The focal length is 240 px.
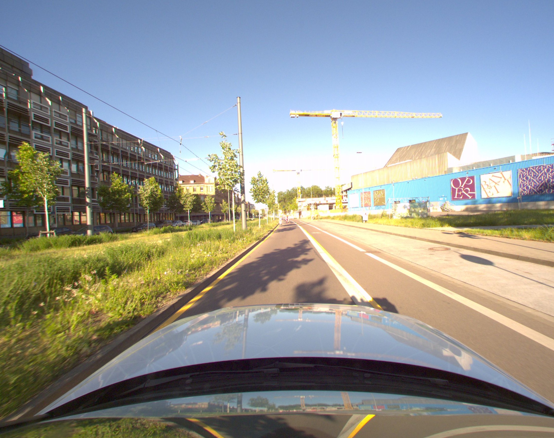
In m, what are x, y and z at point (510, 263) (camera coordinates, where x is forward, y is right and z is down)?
(6.17, 6.50, 1.21)

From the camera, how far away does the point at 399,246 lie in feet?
33.6

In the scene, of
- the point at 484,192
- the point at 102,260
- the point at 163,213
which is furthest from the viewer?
the point at 163,213

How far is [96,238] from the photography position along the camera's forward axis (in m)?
16.2

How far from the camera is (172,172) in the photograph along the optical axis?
6983 cm

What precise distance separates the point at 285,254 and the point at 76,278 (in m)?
6.06

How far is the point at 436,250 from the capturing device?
8629mm

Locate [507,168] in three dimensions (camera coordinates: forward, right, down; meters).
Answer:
(37.46, 39.21, -8.50)

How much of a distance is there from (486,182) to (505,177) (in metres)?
2.74

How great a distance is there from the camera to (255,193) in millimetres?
25184

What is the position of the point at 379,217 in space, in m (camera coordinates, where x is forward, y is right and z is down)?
(29.18, 13.05, -0.13)

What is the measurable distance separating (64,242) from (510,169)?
57.1 metres

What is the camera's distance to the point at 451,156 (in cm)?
6591

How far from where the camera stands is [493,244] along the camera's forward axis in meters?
8.25

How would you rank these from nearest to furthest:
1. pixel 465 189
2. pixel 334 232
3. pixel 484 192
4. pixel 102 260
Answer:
pixel 102 260, pixel 334 232, pixel 484 192, pixel 465 189

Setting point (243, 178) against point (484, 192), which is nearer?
point (243, 178)

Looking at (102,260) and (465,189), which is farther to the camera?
(465,189)

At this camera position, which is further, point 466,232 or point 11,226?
point 11,226

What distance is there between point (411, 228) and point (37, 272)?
18152mm

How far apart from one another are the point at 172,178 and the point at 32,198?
1774 inches

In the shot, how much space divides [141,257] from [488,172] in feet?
178

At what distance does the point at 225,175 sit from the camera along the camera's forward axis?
1366cm

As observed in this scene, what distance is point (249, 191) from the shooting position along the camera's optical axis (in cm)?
2520
